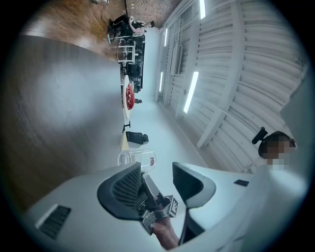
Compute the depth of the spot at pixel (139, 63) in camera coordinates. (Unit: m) It's 4.226 metres away.
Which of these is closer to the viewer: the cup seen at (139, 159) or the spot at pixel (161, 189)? the cup seen at (139, 159)
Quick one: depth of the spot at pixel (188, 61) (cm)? Around 223.9 centimetres.
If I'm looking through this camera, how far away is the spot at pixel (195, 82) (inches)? About 68.2 inches from the camera.
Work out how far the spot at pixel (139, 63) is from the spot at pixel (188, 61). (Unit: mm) About 3581 millimetres, straight-line.
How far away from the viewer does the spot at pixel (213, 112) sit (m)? About 1.930 metres from the camera.
